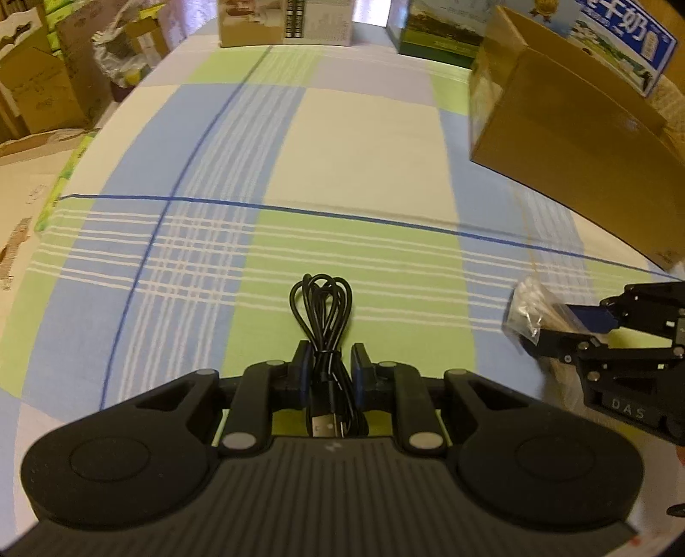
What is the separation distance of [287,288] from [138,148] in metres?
0.20

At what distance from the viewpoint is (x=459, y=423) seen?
76 mm

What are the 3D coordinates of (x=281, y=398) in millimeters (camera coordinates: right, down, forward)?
(-17, 40, 97)

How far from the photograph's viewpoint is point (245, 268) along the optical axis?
19.6cm

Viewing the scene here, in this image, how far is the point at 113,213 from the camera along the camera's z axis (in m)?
0.20

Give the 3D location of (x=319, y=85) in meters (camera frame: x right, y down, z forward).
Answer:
(-0.016, -0.205, 0.306)

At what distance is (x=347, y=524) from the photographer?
0.04 metres

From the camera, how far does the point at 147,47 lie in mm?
618

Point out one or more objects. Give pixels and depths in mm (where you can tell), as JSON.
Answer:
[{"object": "checked cloth", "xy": [351, 142], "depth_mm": 263}, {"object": "coiled black cable", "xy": [323, 317]}]

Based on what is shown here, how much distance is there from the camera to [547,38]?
260 mm

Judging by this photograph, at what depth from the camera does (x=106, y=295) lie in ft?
0.57

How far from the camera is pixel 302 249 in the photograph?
0.677 feet

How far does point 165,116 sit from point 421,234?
0.881ft

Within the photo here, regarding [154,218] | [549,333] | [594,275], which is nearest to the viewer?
[549,333]

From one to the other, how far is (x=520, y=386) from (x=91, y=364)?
10.83 inches

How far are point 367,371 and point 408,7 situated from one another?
448mm

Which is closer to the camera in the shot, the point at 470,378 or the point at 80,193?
the point at 470,378

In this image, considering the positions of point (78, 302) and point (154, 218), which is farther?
point (154, 218)
